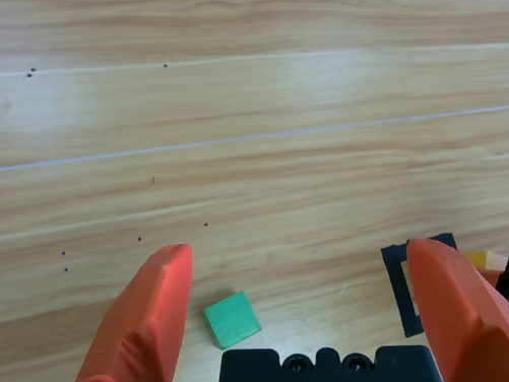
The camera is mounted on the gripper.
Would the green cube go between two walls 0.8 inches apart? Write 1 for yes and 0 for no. 0
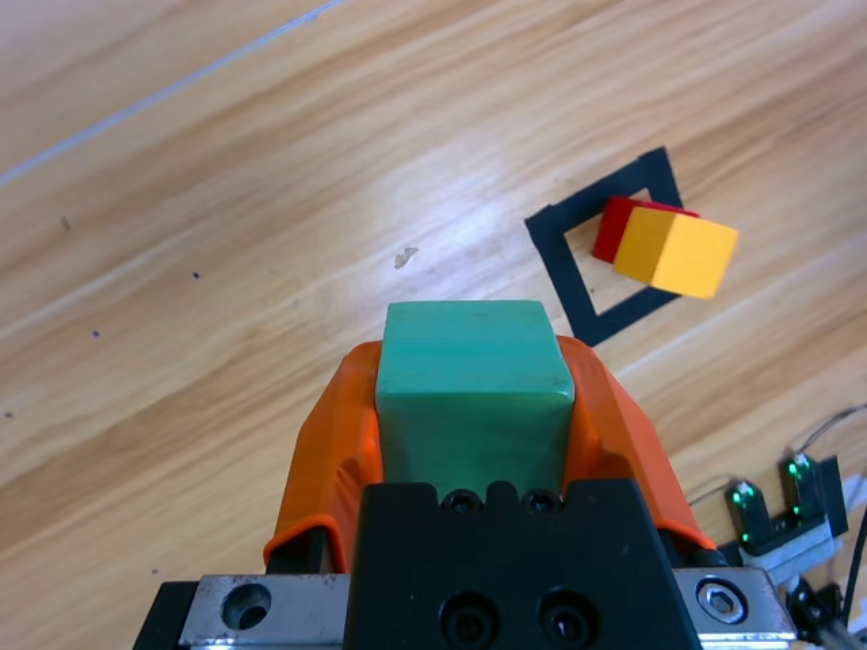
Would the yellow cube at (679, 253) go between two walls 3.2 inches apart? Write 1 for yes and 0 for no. 1
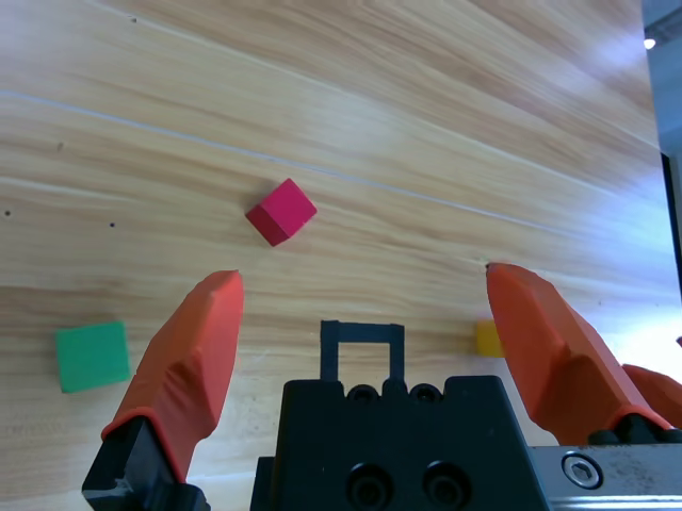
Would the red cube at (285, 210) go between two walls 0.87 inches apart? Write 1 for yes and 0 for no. 0
